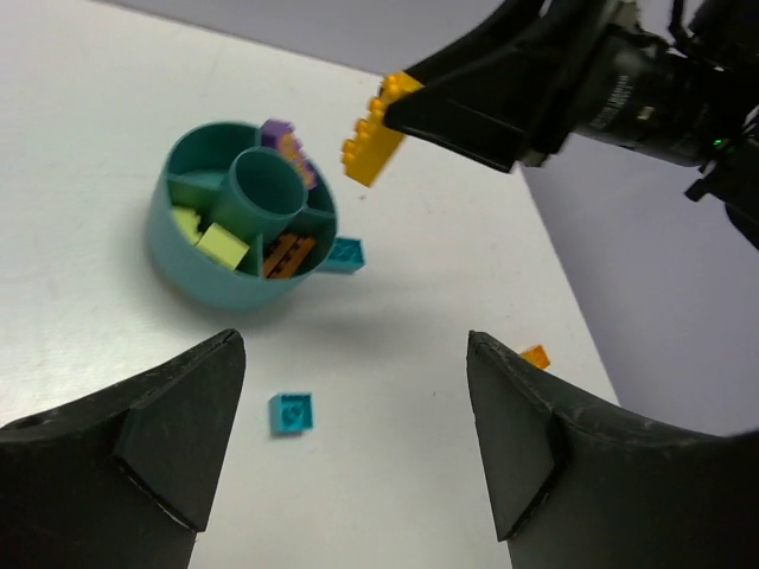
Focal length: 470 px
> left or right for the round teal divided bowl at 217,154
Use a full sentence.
From the hand's current position, the round teal divided bowl at 217,154 is to the left.
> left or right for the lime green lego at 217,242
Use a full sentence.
From the hand's current position, the lime green lego at 217,242 is to the left.
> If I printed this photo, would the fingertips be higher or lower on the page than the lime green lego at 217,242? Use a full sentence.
In the photo, the fingertips appear lower than the lime green lego at 217,242.
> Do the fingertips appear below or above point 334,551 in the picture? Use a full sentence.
In the picture, the fingertips are above point 334,551.
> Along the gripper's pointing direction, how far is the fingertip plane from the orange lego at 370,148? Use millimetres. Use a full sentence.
The orange lego at 370,148 lies ahead of the gripper tips, along the gripper axis, by 165 millimetres.
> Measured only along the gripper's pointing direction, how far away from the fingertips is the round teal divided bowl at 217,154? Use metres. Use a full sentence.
The approach depth from the fingertips to the round teal divided bowl at 217,154 is about 0.280 metres.
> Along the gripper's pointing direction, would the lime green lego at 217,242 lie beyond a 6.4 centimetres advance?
Yes.
